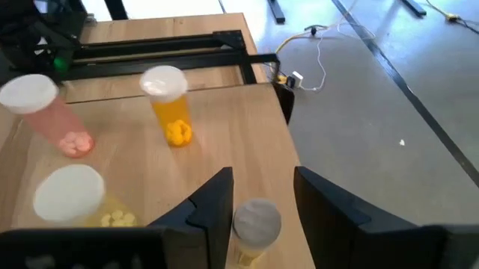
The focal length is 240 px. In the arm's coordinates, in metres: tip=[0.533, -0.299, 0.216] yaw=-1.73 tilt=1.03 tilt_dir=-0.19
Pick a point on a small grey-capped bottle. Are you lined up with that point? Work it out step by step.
Small grey-capped bottle: pixel (257, 223)
Going straight down, the gripper lands at: (254, 224)
Error right in the picture ≈ -0.006 m
Error up in the picture ≈ -0.022 m
Picture right, in the arm's axes = (cos(yaw), sin(yaw)) = (cos(-1.73), sin(-1.73)) = (-0.159, -0.987)
Picture up, in the arm's axes = (-sin(yaw), cos(yaw)) = (0.987, -0.159)
Move = error right × picture right + error up × picture up = -0.006 × (-0.159, -0.987) + (-0.022) × (0.987, -0.159) = (-0.021, 0.009) m
Target = tip + move = (0.533, -0.299) + (-0.021, 0.009) = (0.512, -0.290) m
Length of the move = √((-0.021)² + 0.009²) = 0.023 m
Lined up (within 0.02 m)? 0.023 ≥ 0.02, so no
